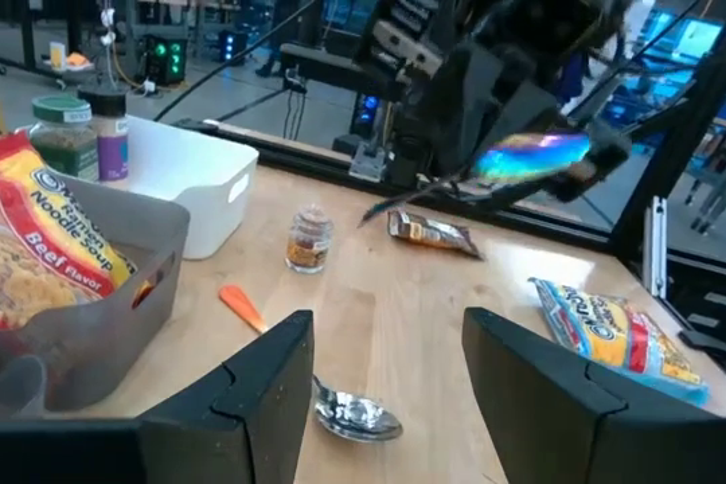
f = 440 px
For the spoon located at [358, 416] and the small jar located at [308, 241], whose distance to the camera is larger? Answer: The small jar
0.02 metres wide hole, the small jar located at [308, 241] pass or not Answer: No
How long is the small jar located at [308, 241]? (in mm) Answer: Approximately 65 millimetres
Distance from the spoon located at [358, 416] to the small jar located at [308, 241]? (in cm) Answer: Approximately 18.9 centimetres
